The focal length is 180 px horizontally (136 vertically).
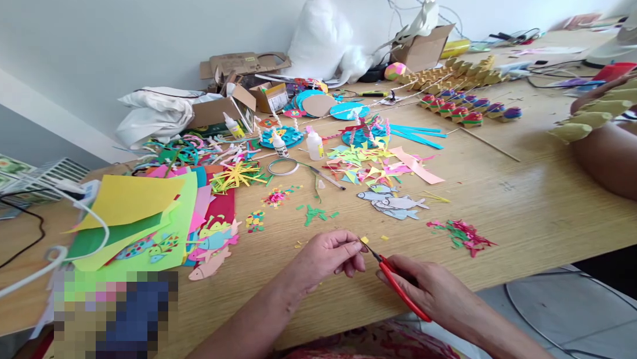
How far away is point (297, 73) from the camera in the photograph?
826mm

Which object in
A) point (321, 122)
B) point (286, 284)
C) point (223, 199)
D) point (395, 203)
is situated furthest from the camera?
point (321, 122)

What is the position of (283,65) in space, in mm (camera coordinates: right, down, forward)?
(-155, -682, 763)

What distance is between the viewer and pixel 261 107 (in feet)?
2.632

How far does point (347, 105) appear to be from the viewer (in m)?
0.721

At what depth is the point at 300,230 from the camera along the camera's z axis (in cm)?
36.2

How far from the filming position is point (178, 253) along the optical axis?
350 millimetres

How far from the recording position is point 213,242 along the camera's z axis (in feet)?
1.184

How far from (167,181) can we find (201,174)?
0.096m

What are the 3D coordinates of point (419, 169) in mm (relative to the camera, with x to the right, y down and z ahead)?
(236, -32, 447)

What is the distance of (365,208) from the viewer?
38.4 centimetres

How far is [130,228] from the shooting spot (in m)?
0.390

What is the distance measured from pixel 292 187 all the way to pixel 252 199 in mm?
101

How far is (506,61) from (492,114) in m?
0.662

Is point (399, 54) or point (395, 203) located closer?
point (395, 203)

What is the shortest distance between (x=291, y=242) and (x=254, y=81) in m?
0.962

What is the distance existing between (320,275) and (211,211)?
32.4 centimetres

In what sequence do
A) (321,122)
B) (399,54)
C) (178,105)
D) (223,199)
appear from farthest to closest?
(399,54) → (321,122) → (178,105) → (223,199)

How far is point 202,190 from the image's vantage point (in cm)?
46.2

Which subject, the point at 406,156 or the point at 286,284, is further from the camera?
the point at 406,156

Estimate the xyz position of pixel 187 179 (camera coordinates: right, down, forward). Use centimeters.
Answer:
(-36.9, -0.2, 48.6)

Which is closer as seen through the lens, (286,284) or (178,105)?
(286,284)

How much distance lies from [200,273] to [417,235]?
1.285ft
